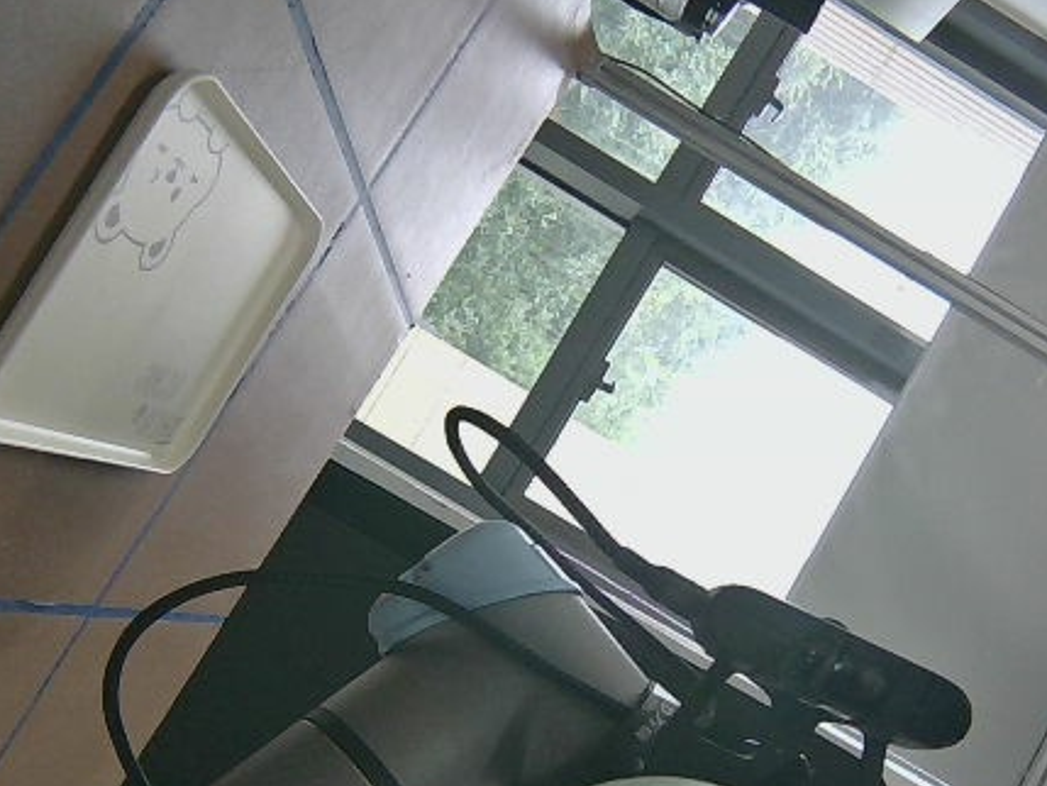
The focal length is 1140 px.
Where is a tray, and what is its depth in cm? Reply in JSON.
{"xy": [169, 272], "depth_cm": 69.2}
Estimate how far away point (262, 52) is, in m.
0.653
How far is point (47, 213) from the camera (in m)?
0.545
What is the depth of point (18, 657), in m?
0.802
